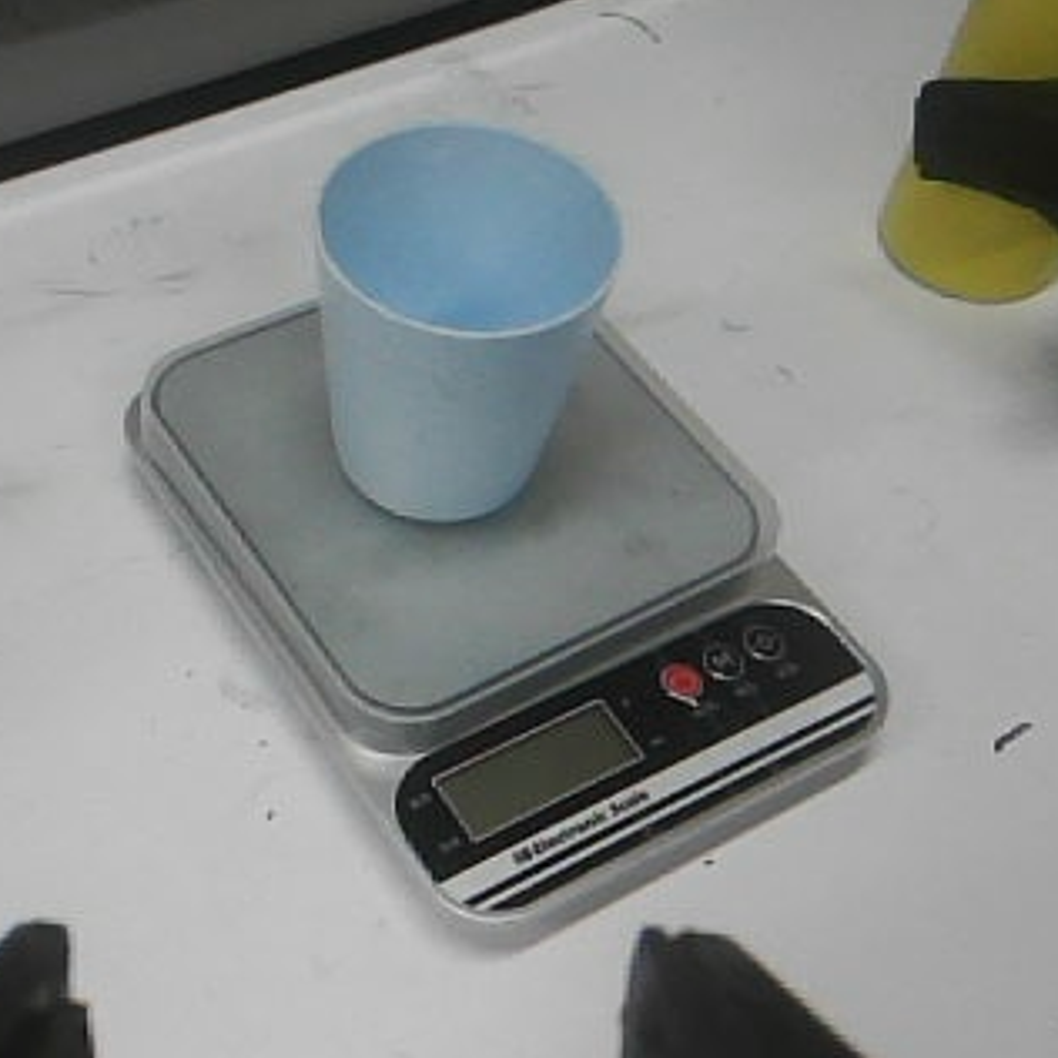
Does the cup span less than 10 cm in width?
yes
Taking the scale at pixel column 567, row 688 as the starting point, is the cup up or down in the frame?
up
